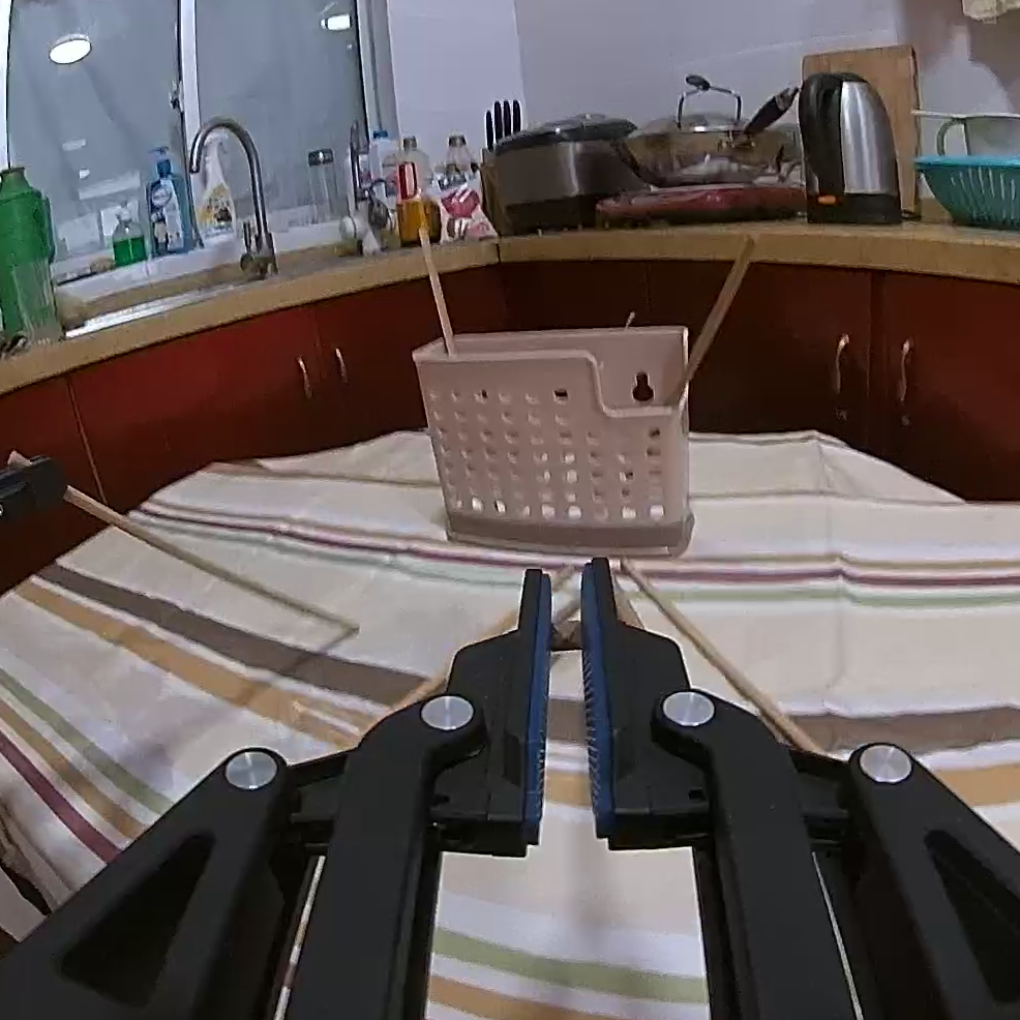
Question: width of the pink perforated utensil holder?
a) 42 mm b) 69 mm c) 181 mm d) 112 mm
Answer: c)

Question: What is the depth value of the kettle at (849, 159)?
a) 764 mm b) 357 mm c) 167 mm d) 78 mm
Answer: a)

Question: Find the depth of the stiff chopstick at (269, 593).
a) 635 mm b) 427 mm c) 946 mm d) 1408 mm
Answer: b)

